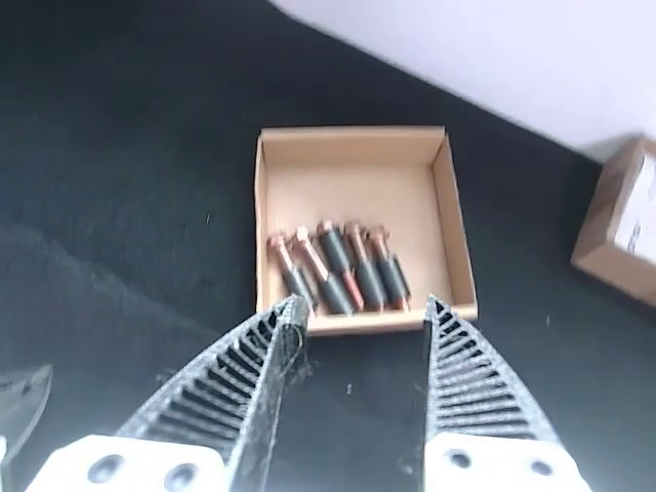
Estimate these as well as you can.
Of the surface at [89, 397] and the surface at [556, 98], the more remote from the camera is the surface at [556, 98].
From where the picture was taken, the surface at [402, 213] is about 41.1cm away.
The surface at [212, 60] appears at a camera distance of 46.7cm.
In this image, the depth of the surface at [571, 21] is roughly 35.5cm.
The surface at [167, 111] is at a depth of 44.1cm.
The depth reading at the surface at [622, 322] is 38.6cm.
